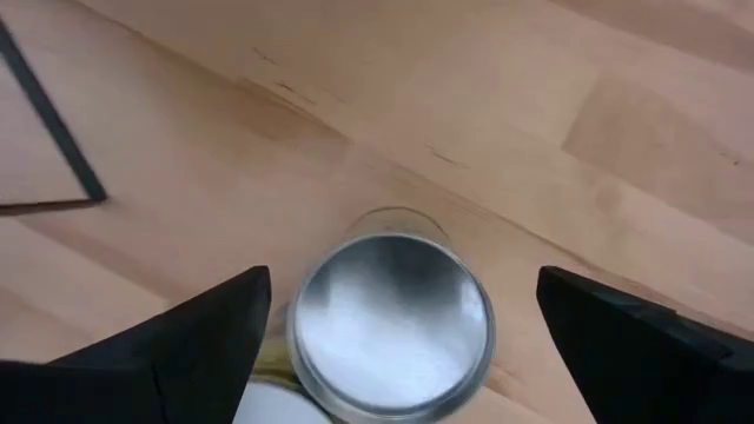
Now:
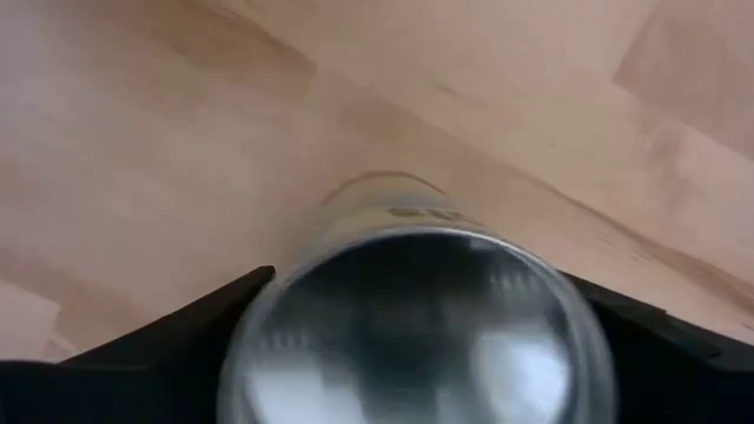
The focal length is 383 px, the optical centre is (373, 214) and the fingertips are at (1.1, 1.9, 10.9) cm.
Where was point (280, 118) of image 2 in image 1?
[322, 173]
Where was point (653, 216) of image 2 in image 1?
[597, 246]
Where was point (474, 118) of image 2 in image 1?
[459, 174]
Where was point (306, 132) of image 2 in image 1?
[340, 183]
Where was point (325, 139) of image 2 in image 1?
[353, 188]
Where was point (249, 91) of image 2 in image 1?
[300, 154]
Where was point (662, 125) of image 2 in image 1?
[601, 180]
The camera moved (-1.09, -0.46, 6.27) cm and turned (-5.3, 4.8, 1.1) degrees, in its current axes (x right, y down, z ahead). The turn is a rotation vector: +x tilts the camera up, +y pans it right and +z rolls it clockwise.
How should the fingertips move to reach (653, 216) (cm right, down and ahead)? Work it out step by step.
Match in image 1: (597, 246)
Lens distortion: small
Corrected for the turn = (597, 246) rotated by (5.3, -4.8, -1.1) degrees = (555, 206)
Disparity in x = 555 - 653 = -98 px
Pixels from centre = 555 - 373 = 182 px
Depth = (focal length * move right - pixels from centre * move ahead) / disparity = (383 * (-1.09) - 182 * 6.27) / (-98) = (-417.47 - 1141.14) / (-98) = -1558.61 / (-98) = 15.9 cm
Right of the camera = (x - centre x) * depth / focal length = (653 - 373) * 15.9 / 383 = 11.6 cm
Down from the camera = (y - centre y) * depth / focal length = (216 - 214) * 15.9 / 383 = 0.1 cm
Offset = (right, down, depth) - fingertips = (11.6, 0.1, 15.9) - (1.1, 1.9, 10.9) = (10.5, -1.8, 5.0) cm
Between the fingers? no
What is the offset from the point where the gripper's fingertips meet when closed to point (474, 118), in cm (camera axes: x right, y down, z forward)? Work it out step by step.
Match in image 1: (459, 174)
Lens distortion: small
Corrected for the turn = (459, 174) rotated by (5.3, -4.8, -1.1) degrees = (426, 137)
Disparity in x = 426 - 474 = -48 px
Pixels from centre = 426 - 373 = 53 px
Depth = (focal length * move right - pixels from centre * move ahead) / disparity = (383 * (-1.09) - 53 * 6.27) / (-48) = (-417.47 - 332.31) / (-48) = -749.78 / (-48) = 15.6 cm
Right of the camera = (x - centre x) * depth / focal length = (474 - 373) * 15.6 / 383 = 4.1 cm
Down from the camera = (y - centre y) * depth / focal length = (118 - 214) * 15.6 / 383 = -3.9 cm
Offset = (right, down, depth) - fingertips = (4.1, -3.9, 15.6) - (1.1, 1.9, 10.9) = (3.0, -5.8, 4.7) cm
Between the fingers? no
